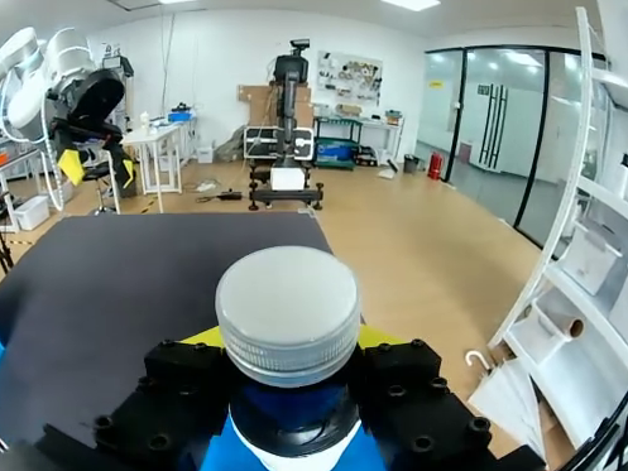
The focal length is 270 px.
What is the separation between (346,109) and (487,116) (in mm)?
2253

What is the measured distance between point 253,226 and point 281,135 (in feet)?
6.597

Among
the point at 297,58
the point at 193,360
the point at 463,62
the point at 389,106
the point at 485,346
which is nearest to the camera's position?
the point at 193,360

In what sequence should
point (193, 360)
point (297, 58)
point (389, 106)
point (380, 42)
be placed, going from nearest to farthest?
point (193, 360) → point (297, 58) → point (380, 42) → point (389, 106)

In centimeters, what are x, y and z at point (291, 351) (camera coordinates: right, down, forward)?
(-0.5, 2.8, 6.1)

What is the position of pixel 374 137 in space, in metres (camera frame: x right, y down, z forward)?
(1.068, -1.714, 4.373)

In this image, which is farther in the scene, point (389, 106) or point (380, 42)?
point (389, 106)

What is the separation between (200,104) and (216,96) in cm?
27.8

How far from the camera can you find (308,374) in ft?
0.220

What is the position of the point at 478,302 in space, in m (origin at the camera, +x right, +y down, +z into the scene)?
(1.100, 0.454, 1.510)

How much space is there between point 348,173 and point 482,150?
2042 millimetres

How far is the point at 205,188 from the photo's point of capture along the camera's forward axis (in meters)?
2.754

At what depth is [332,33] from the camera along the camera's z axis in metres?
3.334

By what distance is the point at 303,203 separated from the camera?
259.2 cm

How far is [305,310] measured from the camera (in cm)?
6.8

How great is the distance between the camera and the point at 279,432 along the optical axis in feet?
0.252

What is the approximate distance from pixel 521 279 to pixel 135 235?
2.497 metres

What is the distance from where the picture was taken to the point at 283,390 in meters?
0.073

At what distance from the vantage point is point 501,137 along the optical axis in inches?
109.87

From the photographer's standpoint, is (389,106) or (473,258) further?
(389,106)

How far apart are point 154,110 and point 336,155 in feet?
9.778

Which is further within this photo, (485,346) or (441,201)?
(441,201)

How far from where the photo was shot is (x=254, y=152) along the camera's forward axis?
11.173ft
